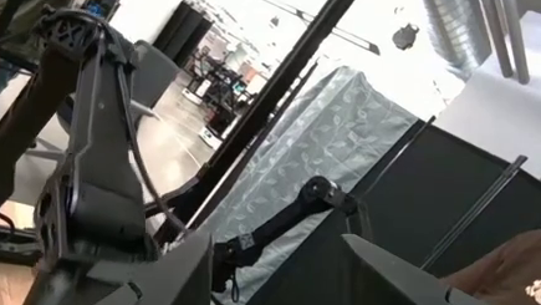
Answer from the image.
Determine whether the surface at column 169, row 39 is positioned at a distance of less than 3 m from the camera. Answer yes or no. No
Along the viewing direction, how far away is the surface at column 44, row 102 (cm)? 47.6 cm
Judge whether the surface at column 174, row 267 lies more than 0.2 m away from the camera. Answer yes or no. No
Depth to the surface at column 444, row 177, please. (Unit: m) 2.152 m
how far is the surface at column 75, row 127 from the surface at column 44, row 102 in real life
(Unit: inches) 7.5 in
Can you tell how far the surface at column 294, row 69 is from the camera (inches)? 30.3 in
